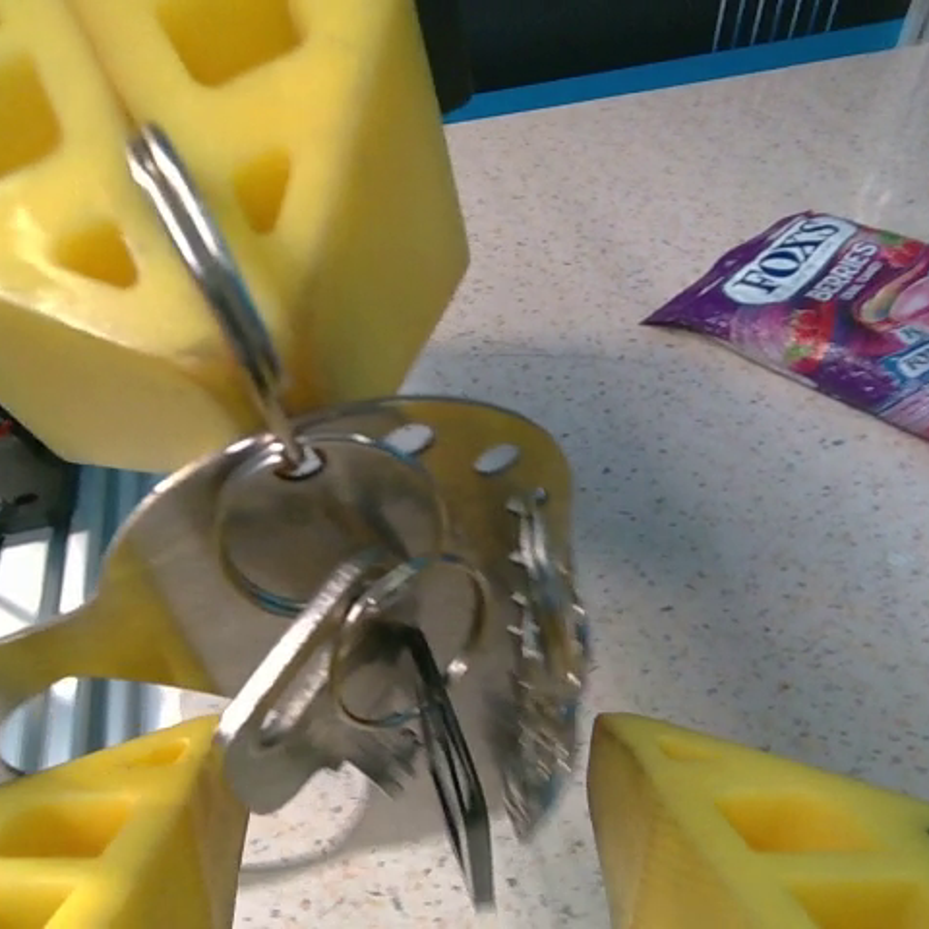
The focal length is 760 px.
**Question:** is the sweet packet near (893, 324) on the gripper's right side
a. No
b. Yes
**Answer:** b. Yes

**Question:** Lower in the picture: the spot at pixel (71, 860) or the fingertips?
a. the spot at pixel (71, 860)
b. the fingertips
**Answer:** a. the spot at pixel (71, 860)

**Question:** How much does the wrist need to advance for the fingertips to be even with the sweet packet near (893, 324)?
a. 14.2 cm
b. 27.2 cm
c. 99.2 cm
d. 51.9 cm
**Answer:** b. 27.2 cm

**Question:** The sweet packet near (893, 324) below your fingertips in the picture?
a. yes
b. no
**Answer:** b. no

